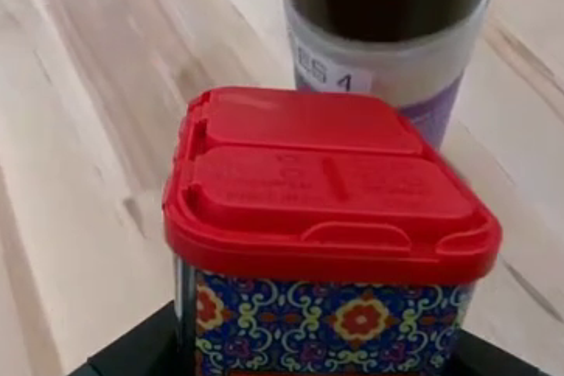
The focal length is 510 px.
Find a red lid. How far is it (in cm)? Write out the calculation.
Position in the image: (316, 196)
Opposite edges: (171, 178), (475, 196)
Apparent size = √((475 − 171)² + (196 − 178)²) = 305 px
Actual size ≈ 4.4 cm
Depth = focal length × actual size ÷ apparent size = 510 × 4.4 ÷ 305 = 7.4 cm
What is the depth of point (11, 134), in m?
0.23
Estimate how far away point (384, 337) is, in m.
0.07
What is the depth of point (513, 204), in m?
0.18
